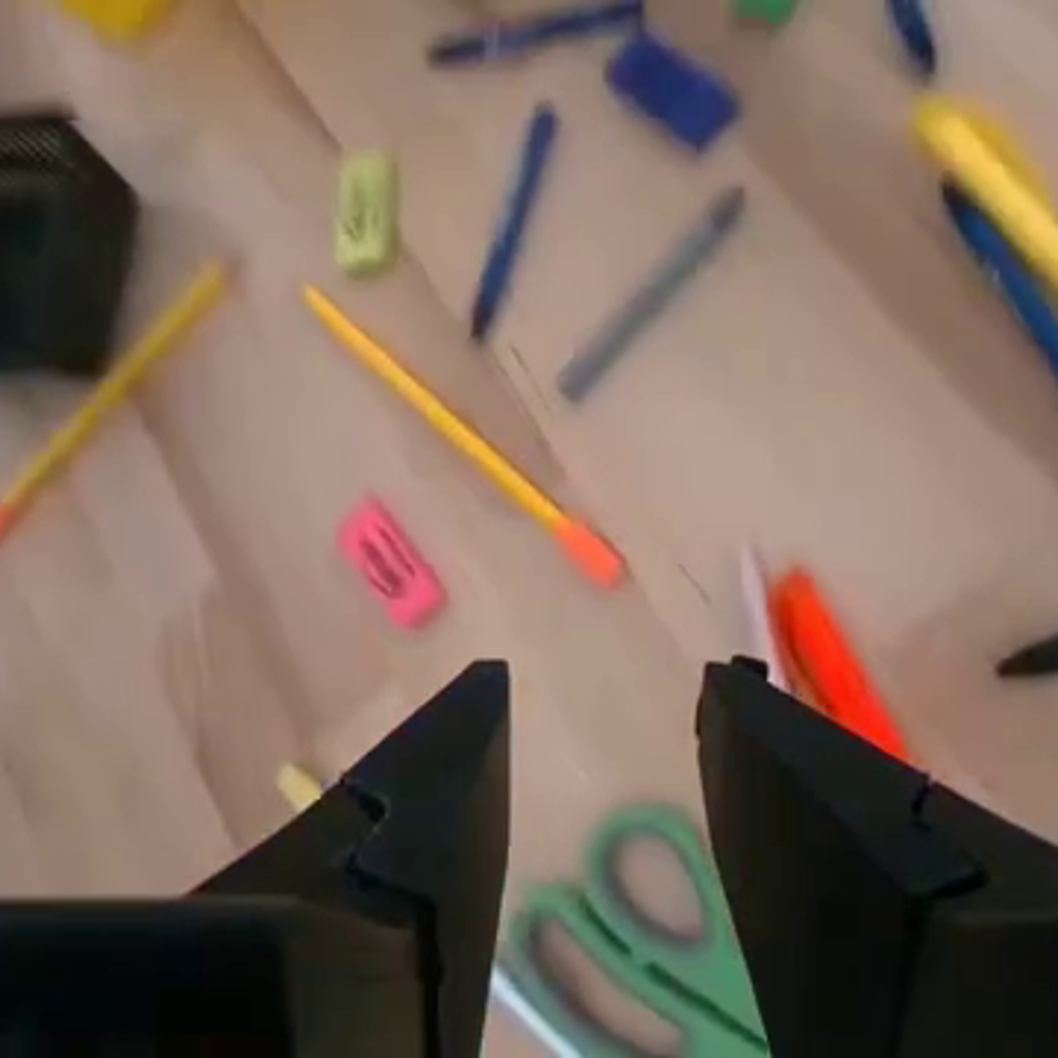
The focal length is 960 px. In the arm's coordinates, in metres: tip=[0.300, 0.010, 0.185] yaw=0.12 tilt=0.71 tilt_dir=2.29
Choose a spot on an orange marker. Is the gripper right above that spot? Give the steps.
Orange marker: at (836, 662)
Where the gripper would land: (849, 727)
Offset right in the picture ≈ -0.002 m
Offset up in the picture ≈ 0.018 m
Picture right, in the arm's axes = (cos(yaw), sin(yaw)) = (cos(0.12), sin(0.12)) = (0.993, 0.120)
Picture up, in the arm's axes = (-sin(yaw), cos(yaw)) = (-0.120, 0.993)
Move = offset right × picture right + offset up × picture up = -0.002 × (0.993, 0.120) + 0.018 × (-0.120, 0.993) = (-0.004, 0.018) m
New position = tip + move = (0.300, 0.010) + (-0.004, 0.018) = (0.296, 0.028) m
Length of the move = √((-0.004)² + 0.018²) = 0.018 m
Lined up (within 0.02 m)? 0.018 < 0.02, so yes
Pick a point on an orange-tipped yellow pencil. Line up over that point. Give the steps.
Orange-tipped yellow pencil: at (462, 436)
Where the gripper would land: (849, 727)
Offset right in the picture ≈ -0.123 m
Offset up in the picture ≈ 0.101 m
Picture right, in the arm's axes = (cos(yaw), sin(yaw)) = (cos(0.12), sin(0.12)) = (0.993, 0.120)
Picture up, in the arm's axes = (-sin(yaw), cos(yaw)) = (-0.120, 0.993)
Move = offset right × picture right + offset up × picture up = -0.123 × (0.993, 0.120) + 0.101 × (-0.120, 0.993) = (-0.134, 0.086) m
New position = tip + move = (0.300, 0.010) + (-0.134, 0.086) = (0.166, 0.096) m
Length of the move = √((-0.134)² + 0.086²) = 0.159 m
Lined up already (within 0.02 m)? 0.159 ≥ 0.02, so no
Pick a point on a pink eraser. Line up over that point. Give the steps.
Pink eraser: at (386, 565)
Where the gripper would land: (849, 727)
Offset right in the picture ≈ -0.154 m
Offset up in the picture ≈ 0.058 m
Picture right, in the arm's axes = (cos(yaw), sin(yaw)) = (cos(0.12), sin(0.12)) = (0.993, 0.120)
Picture up, in the arm's axes = (-sin(yaw), cos(yaw)) = (-0.120, 0.993)
Move = offset right × picture right + offset up × picture up = -0.154 × (0.993, 0.120) + 0.058 × (-0.120, 0.993) = (-0.160, 0.039) m
New position = tip + move = (0.300, 0.010) + (-0.160, 0.039) = (0.140, 0.049) m
Length of the move = √((-0.160)² + 0.039²) = 0.165 m
Lined up already (within 0.02 m)? 0.165 ≥ 0.02, so no
